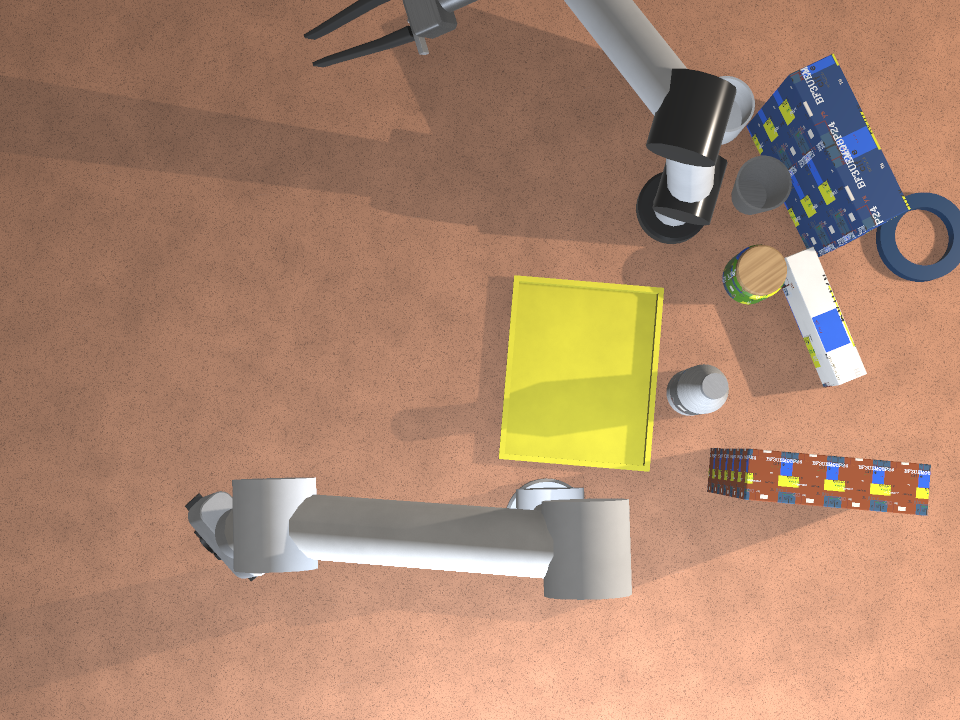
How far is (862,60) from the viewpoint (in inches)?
82.70

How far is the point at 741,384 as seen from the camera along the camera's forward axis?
2078 mm

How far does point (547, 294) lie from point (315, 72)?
0.422 meters

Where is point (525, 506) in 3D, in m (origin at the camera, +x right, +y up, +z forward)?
(0.054, -0.174, 1.902)

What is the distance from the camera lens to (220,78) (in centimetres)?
210.1

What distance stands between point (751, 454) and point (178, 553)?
76.6cm

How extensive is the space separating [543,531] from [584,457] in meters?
0.593

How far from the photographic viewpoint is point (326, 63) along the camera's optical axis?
1758 mm

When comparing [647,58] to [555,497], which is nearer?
[647,58]

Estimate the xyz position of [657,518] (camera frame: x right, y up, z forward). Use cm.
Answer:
(23.0, -20.5, 206.9)

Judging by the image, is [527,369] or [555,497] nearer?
[555,497]

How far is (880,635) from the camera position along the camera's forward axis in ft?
6.760

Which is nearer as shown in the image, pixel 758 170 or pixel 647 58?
pixel 647 58

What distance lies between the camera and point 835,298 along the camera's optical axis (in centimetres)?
199.5

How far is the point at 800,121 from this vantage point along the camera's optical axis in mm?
1845

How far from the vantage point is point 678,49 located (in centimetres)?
210.2

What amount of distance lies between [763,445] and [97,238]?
2.982ft
